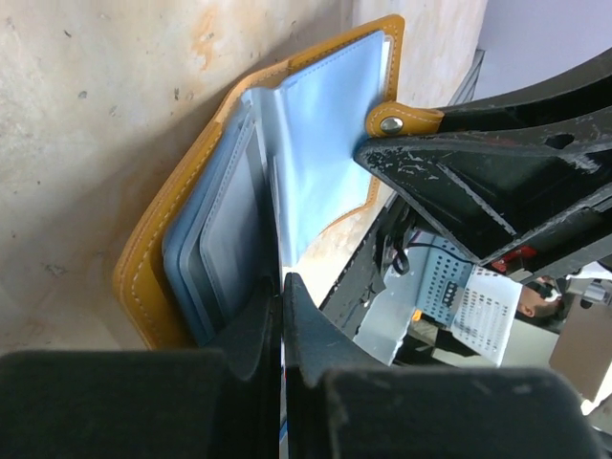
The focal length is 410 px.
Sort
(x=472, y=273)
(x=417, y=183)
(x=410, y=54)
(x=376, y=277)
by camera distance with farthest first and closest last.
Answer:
(x=472, y=273)
(x=376, y=277)
(x=410, y=54)
(x=417, y=183)

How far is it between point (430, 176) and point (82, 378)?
0.180m

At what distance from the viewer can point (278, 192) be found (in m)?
0.145

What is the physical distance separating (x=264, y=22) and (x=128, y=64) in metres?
0.057

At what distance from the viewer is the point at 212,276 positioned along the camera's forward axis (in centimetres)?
10.2

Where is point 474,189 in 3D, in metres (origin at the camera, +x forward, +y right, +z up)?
(0.187, 0.075, 0.018)

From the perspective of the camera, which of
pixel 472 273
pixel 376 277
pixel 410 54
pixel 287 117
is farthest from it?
pixel 472 273

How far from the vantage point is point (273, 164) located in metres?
0.136

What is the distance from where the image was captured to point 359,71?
16.8cm

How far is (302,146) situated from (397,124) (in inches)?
2.31

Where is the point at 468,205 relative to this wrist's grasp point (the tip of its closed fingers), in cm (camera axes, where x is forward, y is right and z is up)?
(4.6, 8.3, 3.1)

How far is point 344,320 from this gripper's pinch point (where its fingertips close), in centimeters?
22.7

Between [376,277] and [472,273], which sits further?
[472,273]

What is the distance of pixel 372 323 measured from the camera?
0.497 meters

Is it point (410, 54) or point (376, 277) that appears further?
point (376, 277)

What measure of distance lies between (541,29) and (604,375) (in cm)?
73.1

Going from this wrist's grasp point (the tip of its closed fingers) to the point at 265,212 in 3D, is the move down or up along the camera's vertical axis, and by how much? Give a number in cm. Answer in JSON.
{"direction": "up", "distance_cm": 2.5}

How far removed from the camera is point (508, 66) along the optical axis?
2.050 ft

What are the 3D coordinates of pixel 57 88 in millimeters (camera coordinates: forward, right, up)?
(80, -50, 28)

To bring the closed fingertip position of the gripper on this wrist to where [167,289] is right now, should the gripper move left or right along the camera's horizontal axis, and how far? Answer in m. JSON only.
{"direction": "left", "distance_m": 0.024}

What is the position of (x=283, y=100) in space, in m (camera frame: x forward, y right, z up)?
(0.135, -0.008, 0.042)

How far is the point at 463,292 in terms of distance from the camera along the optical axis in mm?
810

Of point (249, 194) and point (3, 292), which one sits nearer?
point (3, 292)

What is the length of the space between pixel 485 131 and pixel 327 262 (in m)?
0.131

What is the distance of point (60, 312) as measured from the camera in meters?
0.097

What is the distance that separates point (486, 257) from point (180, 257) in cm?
15.7

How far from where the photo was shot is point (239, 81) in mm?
128
